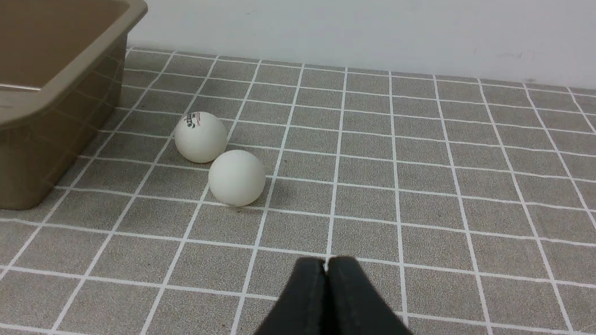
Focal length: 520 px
- Which has the lower depth value, the spot at pixel (x=526, y=24) or the box wall at (x=19, y=117)?
A) the box wall at (x=19, y=117) B) the spot at pixel (x=526, y=24)
- A
- Now determine: the spot at pixel (x=267, y=309) or the spot at pixel (x=518, y=77), which is farther from the camera?
A) the spot at pixel (x=267, y=309) B) the spot at pixel (x=518, y=77)
- B
- What's the distance to the spot at pixel (x=258, y=230) from the camera position?
A) 135.5 cm B) 70.3 cm C) 36.5 cm
- C
